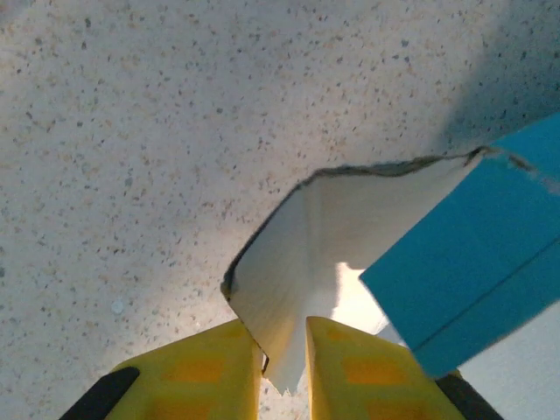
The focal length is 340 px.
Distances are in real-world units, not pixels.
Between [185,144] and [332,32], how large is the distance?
3.99 inches

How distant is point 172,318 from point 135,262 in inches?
1.54

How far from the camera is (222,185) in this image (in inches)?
7.47

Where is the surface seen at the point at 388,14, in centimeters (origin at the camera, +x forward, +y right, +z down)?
(18.7, 6.0, -10.8)

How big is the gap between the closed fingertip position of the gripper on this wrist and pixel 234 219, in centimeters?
10.7

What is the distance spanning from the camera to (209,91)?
0.184 metres

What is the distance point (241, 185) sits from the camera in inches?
7.50

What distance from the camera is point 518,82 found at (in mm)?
198

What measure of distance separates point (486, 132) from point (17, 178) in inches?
10.44

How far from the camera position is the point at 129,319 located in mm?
194

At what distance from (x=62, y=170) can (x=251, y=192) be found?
102mm

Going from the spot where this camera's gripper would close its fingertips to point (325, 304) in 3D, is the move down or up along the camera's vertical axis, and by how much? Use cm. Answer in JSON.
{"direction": "down", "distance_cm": 2.0}

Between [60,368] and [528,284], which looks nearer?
[528,284]

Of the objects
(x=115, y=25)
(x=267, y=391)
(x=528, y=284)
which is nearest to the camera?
(x=528, y=284)

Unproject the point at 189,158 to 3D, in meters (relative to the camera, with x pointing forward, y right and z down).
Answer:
(0.187, -0.050, -0.028)

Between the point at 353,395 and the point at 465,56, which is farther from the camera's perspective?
the point at 465,56

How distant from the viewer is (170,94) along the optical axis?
0.182 metres

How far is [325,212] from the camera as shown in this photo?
0.178 metres

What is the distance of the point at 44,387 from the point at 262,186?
170 mm

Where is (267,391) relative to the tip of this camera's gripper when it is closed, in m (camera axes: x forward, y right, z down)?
(0.112, -0.009, 0.076)

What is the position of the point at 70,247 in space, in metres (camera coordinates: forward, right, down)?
(0.186, -0.116, 0.021)

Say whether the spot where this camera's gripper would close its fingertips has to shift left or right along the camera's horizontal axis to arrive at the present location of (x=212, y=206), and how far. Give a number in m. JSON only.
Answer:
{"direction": "left", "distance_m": 0.039}

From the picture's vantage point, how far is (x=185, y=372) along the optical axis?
2.73 inches

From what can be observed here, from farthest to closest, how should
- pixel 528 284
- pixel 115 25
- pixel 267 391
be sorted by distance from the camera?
pixel 267 391
pixel 115 25
pixel 528 284

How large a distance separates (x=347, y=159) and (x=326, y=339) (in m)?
0.135

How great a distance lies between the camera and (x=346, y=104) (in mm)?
191

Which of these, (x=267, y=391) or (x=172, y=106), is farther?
(x=267, y=391)
